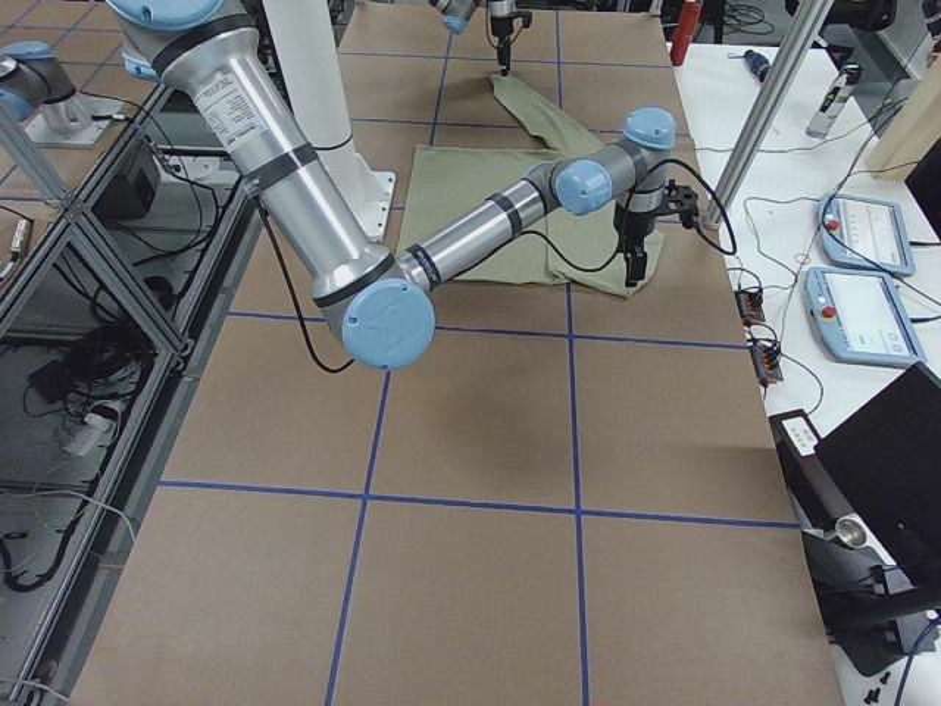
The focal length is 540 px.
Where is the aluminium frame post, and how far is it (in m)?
(806, 25), 1.014 m
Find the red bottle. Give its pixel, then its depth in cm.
(685, 31), 200.9 cm
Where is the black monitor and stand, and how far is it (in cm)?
(865, 494), 93.7 cm
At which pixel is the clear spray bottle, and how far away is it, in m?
(829, 105), 1.773 m
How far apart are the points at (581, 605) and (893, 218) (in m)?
1.504
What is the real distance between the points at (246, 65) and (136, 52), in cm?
17.5
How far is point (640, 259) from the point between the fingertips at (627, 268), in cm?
11.6
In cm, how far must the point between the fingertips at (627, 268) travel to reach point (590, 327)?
22.5
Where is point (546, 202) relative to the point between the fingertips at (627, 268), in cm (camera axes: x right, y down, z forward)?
-18.2, -8.5, -16.9
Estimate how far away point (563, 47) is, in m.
2.005
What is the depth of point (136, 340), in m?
2.025
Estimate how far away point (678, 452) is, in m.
1.081
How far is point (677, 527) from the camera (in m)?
0.994
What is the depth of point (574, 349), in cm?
122.2
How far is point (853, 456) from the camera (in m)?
0.938
